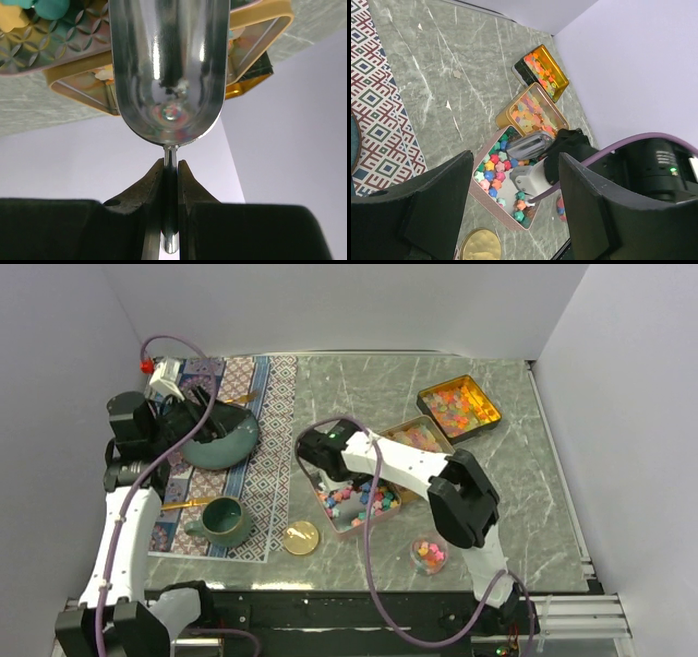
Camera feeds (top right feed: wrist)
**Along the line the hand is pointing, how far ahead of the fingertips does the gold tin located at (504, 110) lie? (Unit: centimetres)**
That'd be 30.2cm.

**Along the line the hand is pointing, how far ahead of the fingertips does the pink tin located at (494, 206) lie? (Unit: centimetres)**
That'd be 7.1cm.

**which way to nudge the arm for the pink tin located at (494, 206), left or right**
Hmm, left.

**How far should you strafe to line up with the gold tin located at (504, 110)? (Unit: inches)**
It comes to 1.8in left.

